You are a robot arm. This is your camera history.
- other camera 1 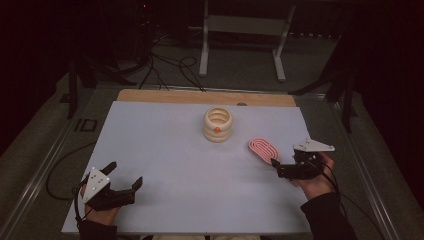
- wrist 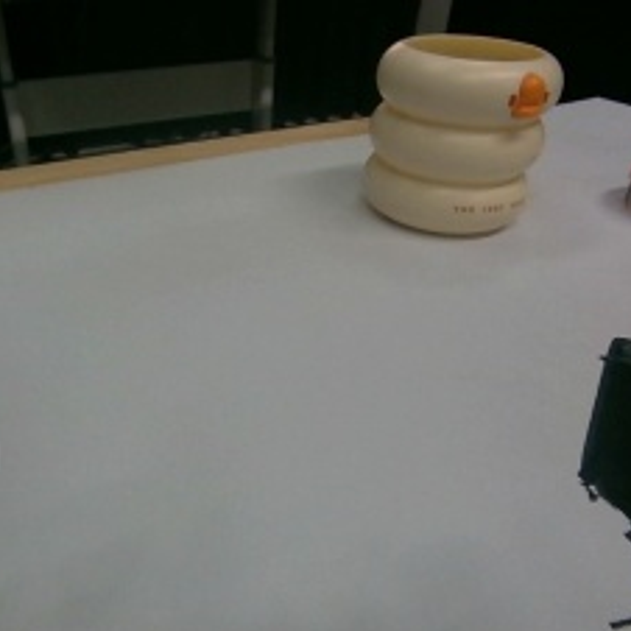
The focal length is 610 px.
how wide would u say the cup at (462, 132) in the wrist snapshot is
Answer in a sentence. The real width of the cup at (462, 132) in the wrist snapshot is roughly 4 inches.
